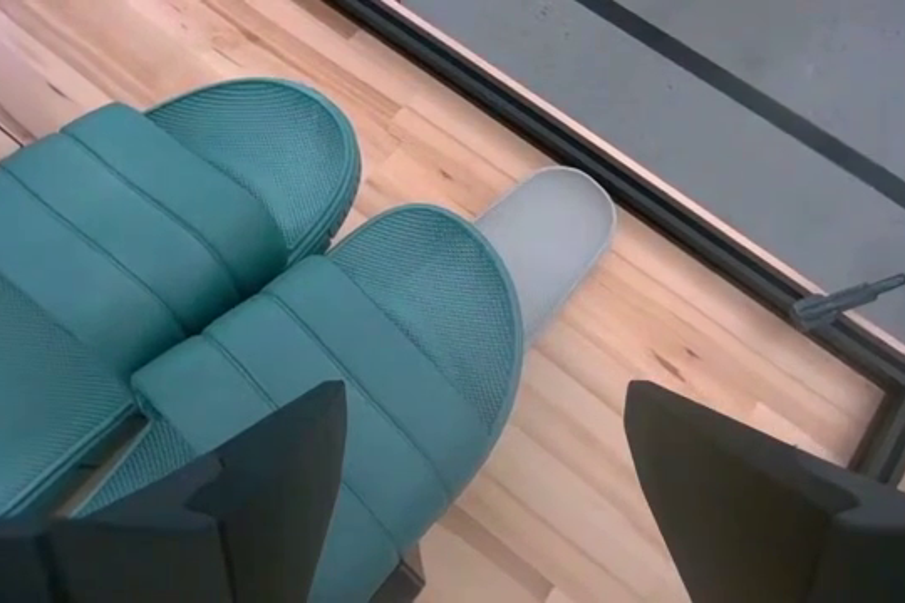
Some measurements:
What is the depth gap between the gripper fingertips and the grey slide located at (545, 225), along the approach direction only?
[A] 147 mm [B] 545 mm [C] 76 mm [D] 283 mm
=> [D] 283 mm
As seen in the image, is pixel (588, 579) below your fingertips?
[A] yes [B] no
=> [A] yes
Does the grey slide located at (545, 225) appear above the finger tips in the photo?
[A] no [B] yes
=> [B] yes
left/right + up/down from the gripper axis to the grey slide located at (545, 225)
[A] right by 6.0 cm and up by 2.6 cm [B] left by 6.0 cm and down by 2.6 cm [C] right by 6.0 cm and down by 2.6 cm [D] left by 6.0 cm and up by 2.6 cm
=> [C] right by 6.0 cm and down by 2.6 cm
